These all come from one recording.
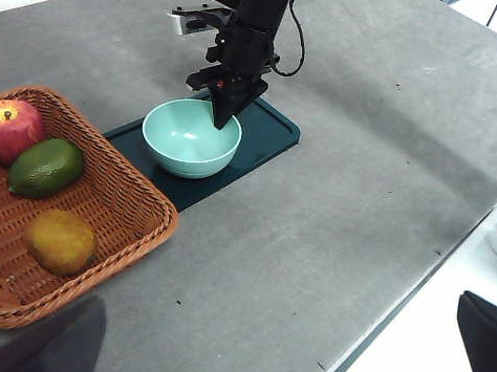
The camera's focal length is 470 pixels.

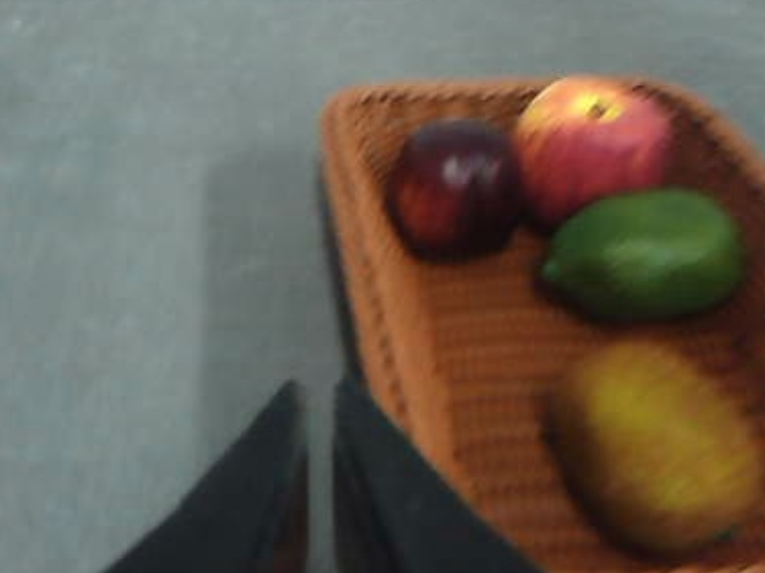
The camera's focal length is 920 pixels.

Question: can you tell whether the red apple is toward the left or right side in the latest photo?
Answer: Right

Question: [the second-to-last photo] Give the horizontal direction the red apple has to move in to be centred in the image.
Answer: Right

